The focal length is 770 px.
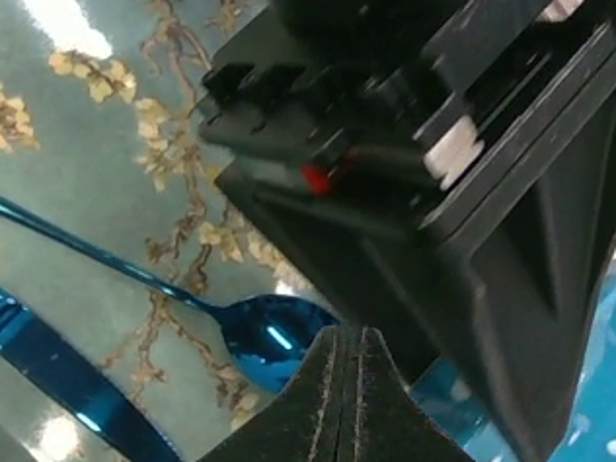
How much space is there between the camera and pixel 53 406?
0.306 m

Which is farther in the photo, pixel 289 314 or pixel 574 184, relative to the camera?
pixel 289 314

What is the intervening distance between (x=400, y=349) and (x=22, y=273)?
182mm

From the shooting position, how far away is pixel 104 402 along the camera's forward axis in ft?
1.006

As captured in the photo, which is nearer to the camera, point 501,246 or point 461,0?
point 461,0

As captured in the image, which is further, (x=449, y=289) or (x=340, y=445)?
(x=449, y=289)

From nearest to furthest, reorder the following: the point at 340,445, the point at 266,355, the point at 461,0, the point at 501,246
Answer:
1. the point at 340,445
2. the point at 461,0
3. the point at 501,246
4. the point at 266,355

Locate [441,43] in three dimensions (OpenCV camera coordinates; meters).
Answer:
(0.019, -0.027, 0.110)

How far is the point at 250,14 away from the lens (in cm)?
33.9

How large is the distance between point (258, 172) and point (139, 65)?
18.9cm

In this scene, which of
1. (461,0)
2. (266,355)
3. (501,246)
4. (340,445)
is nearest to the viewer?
(340,445)

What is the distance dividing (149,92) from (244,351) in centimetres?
11.4

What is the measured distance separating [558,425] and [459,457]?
9.0 cm

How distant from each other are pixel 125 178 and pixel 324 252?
173 mm

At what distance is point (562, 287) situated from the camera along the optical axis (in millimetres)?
149

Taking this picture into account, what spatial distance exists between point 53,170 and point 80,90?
3.5cm

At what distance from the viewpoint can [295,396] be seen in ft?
0.348

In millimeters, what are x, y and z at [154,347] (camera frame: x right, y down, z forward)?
(-61, 47, 316)

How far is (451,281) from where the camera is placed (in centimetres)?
12.0

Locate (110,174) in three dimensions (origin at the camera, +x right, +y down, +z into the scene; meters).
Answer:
(-0.079, -0.023, 0.320)

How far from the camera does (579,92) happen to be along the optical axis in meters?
0.120

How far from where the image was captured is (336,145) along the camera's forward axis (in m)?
0.121

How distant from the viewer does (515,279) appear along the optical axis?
0.143 metres
